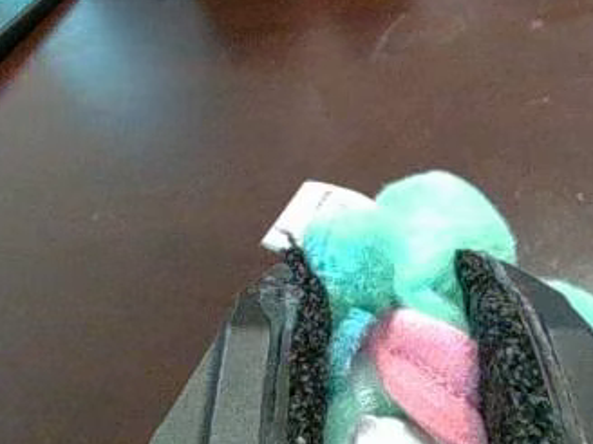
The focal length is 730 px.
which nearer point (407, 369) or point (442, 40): Point (407, 369)
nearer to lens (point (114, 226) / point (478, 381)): Point (478, 381)
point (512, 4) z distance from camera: 10.2 inches
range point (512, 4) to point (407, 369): 7.8 inches
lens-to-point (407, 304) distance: 4.3 inches
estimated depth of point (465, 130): 8.5 inches
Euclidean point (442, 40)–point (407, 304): 6.8 inches
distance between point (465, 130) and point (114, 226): 4.7 inches
